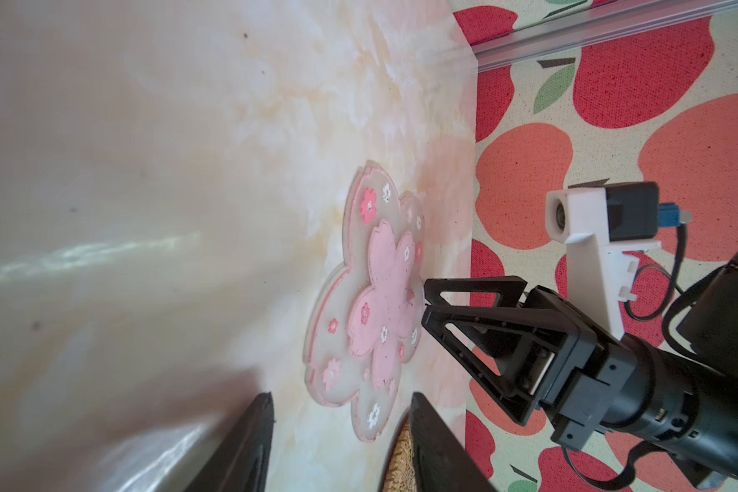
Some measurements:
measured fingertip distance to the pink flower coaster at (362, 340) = 0.065 m
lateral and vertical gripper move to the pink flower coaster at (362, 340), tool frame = right by 0.014 m and down by 0.028 m
